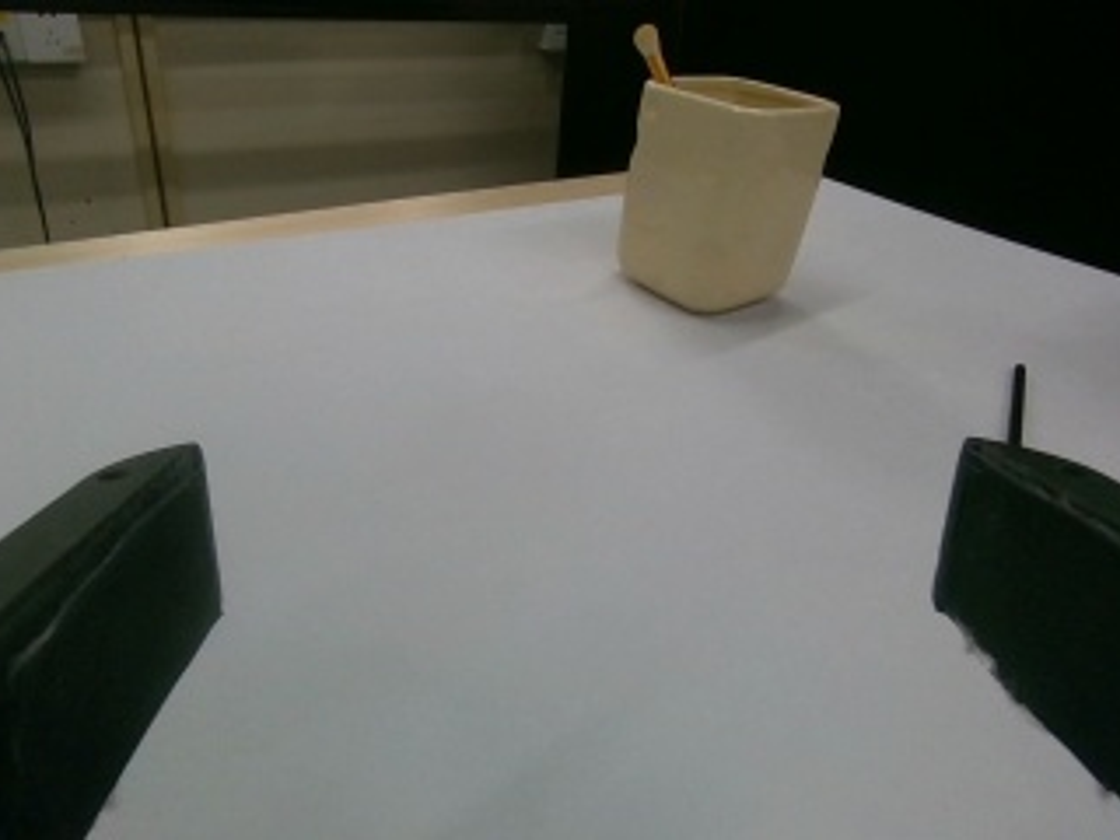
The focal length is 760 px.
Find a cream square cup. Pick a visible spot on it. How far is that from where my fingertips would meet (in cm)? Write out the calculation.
Where the fingertips would meet: pixel (566, 471), depth ≈ 11.4 cm
Cream square cup: pixel (733, 134), depth ≈ 36.5 cm
Forward = object depth − fingertip depth = 36.5 − 11.4 = 25.1 cm
Right of the fingertips ≈ 10.2 cm
Down from the fingertips ≈ -14.6 cm
Distance = √(forward² + right² + down²) = √(25.1² + 10.2² + (-14.6)²) = 30.8 cm
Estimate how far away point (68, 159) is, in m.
1.313
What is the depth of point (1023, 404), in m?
0.370
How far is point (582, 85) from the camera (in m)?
1.439
